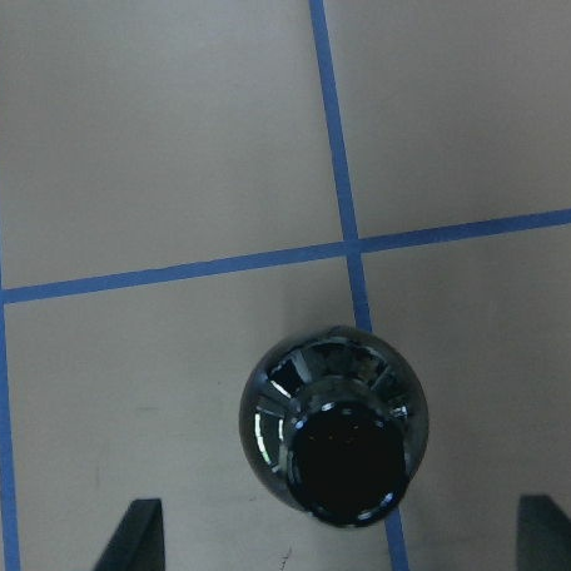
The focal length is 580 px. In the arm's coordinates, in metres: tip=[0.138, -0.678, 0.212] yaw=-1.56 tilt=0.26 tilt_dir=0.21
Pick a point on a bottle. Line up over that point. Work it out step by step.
Bottle: at (333, 406)
Where the gripper would land: (328, 440)
Offset right in the image ≈ -0.001 m
Offset up in the image ≈ 0.030 m
Image right, in the arm's axes = (cos(yaw), sin(yaw)) = (cos(-1.56), sin(-1.56)) = (0.011, -1.000)
Image up, in the arm's axes = (-sin(yaw), cos(yaw)) = (1.000, 0.011)
Move = offset right × image right + offset up × image up = -0.001 × (0.011, -1.000) + 0.030 × (1.000, 0.011) = (0.030, 0.001) m
Target = tip + move = (0.138, -0.678) + (0.030, 0.001) = (0.168, -0.677) m
Distance to move = √(0.030² + 0.001²) = 0.030 m
Lined up already (within 0.02 m)? 0.030 ≥ 0.02, so no
